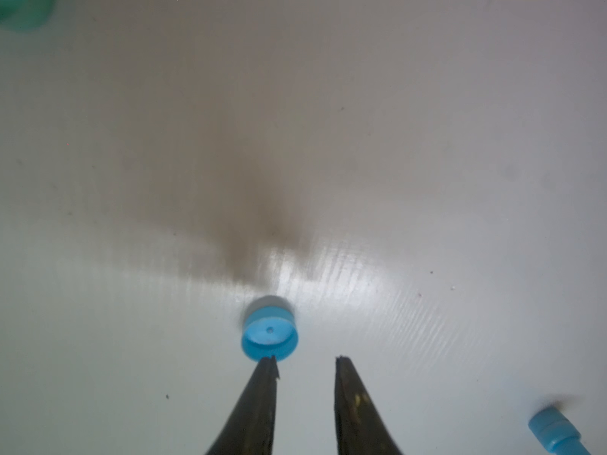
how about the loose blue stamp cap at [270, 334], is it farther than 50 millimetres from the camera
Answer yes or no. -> Yes.
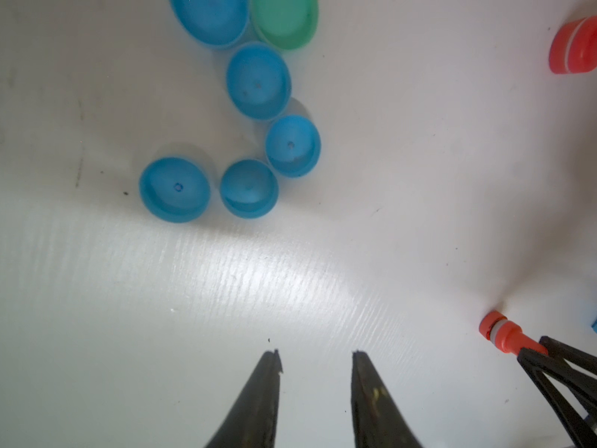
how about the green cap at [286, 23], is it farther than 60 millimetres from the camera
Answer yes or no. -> Yes.
